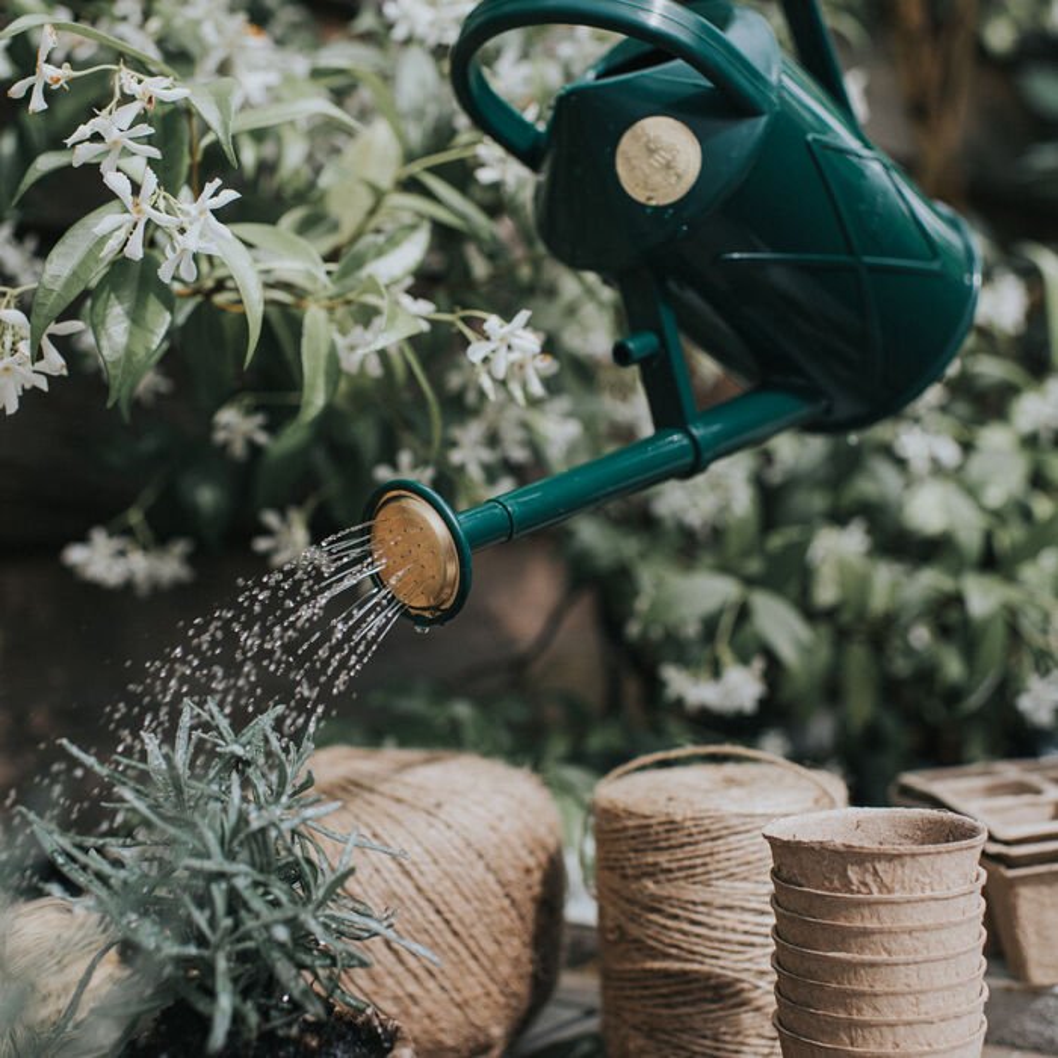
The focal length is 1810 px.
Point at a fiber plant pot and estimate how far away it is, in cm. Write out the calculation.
Location: (877, 850)
Edges: (771, 850), (980, 851)
Size in the image = √((980 - 771)² + (851 - 850)²) = 209 px
Real size ≈ 7.3 cm
Distance = focal length · real size / size in the image = 1810 · 7.3 / 209 = 63.2 cm
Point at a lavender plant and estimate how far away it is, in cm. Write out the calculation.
Location: (224, 877)
Edges: (70, 744), (327, 1013)
Size in the image = √((327 - 70)² + (1013 - 744)²) = 372 px
Real size ≈ 12.7 cm
Distance = focal length · real size / size in the image = 1810 · 12.7 / 372 = 61.8 cm
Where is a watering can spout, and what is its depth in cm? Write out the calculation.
Location: (452, 535)
Edges: (375, 563), (815, 399)
Size in the image = √((815 - 375)² + (563 - 399)²) = 470 px
Real size ≈ 17.6 cm
Distance = focal length · real size / size in the image = 1810 · 17.6 / 470 = 67.8 cm
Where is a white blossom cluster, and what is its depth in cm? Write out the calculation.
Location: (126, 145)
Edges: (44, 27), (195, 275)
Size in the image = √((195 - 44)² + (275 - 27)²) = 290 px
Real size ≈ 10.7 cm
Distance = focal length · real size / size in the image = 1810 · 10.7 / 290 = 66.8 cm
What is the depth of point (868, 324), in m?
0.784
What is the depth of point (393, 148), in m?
0.898
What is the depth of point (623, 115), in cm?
72.7
